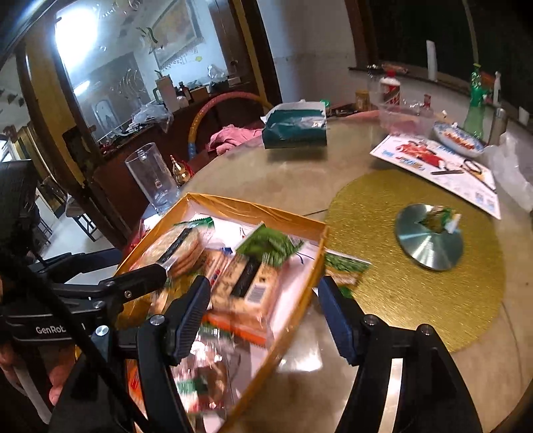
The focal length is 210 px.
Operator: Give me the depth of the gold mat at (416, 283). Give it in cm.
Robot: 18.5 centimetres
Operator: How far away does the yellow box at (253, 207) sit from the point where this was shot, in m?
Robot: 0.256 metres
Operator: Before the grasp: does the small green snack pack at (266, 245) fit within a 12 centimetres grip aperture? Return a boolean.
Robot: true
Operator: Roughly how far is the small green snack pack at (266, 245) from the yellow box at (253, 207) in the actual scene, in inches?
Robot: 2.9 inches
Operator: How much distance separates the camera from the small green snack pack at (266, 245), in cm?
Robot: 20.0 centimetres
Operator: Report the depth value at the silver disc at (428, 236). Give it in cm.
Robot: 21.1 centimetres
